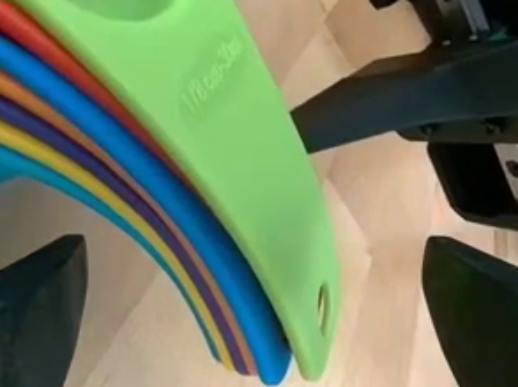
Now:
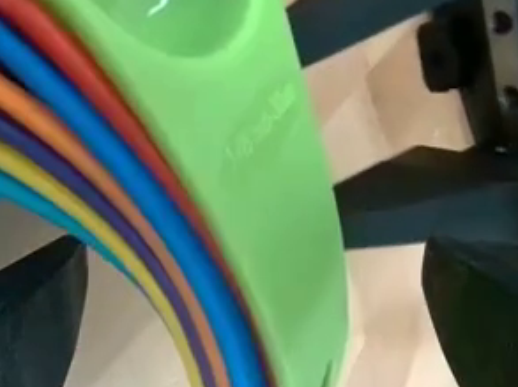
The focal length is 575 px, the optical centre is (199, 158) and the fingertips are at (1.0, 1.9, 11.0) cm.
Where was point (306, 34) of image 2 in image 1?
out of view
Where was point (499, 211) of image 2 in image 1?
[450, 89]
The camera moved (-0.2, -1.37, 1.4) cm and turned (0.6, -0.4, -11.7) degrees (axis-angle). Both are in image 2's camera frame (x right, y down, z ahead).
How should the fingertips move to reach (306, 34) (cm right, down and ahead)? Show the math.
Match in image 1: out of view, so can't triangulate
Depth ≈ 11.9 cm
Right of the camera = (x - centre x) · depth / focal length = (306 - 199) · 11.9 / 575 = 2.2 cm
Down from the camera = (y - centre y) · depth / focal length = (34 - 158) · 11.9 / 575 = -2.6 cm
From the fingertips = (right, down, depth) - fingertips = (2.2, -2.6, 11.9) - (1.0, 1.9, 11.0) = (1.2, -4.5, 0.9) cm
Between the fingers? no
